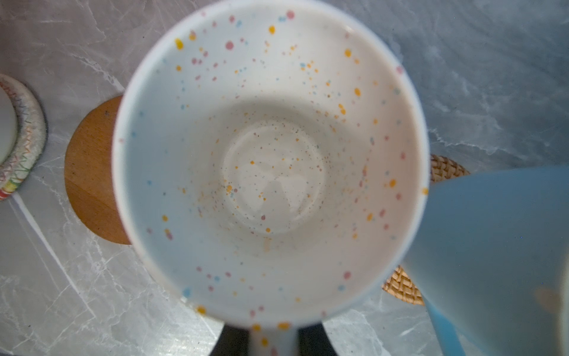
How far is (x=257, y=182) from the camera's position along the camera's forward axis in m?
0.138

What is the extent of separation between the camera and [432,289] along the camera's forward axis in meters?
0.098

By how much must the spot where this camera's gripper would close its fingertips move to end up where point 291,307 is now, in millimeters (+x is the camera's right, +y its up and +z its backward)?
(5, 15, 38)

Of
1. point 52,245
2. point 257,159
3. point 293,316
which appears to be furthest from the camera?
point 52,245

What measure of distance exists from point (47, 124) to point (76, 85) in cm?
3.9

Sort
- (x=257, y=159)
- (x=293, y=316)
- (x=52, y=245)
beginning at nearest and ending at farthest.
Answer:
(x=293, y=316)
(x=257, y=159)
(x=52, y=245)

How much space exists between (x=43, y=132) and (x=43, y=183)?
0.130ft

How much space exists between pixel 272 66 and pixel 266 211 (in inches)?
3.44

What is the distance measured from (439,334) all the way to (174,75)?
18.1 centimetres

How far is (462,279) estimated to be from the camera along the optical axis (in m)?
0.078

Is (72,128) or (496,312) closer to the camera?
(496,312)

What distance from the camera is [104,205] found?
0.152m

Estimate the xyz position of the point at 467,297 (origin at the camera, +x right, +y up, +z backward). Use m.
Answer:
(0.072, -0.044, -0.076)

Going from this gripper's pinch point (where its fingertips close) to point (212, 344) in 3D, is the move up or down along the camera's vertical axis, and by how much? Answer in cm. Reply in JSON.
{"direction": "down", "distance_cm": 7.5}

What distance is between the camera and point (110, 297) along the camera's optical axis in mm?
159

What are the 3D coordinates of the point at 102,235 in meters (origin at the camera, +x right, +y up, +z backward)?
(-0.132, -0.045, -0.151)

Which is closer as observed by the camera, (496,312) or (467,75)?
(496,312)

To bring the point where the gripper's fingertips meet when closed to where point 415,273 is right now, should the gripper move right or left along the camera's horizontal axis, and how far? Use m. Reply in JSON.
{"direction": "right", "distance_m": 0.080}

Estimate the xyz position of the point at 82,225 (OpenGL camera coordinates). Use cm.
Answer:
(-15.9, -4.1, -16.3)

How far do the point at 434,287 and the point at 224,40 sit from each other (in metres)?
0.133

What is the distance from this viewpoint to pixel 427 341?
0.503 feet

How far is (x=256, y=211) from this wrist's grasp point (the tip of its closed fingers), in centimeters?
5.2

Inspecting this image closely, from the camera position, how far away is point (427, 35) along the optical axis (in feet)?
0.561

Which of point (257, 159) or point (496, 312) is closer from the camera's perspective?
point (496, 312)

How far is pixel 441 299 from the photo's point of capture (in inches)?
3.66

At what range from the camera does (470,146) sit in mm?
163

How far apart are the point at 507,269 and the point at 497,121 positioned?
0.544 feet
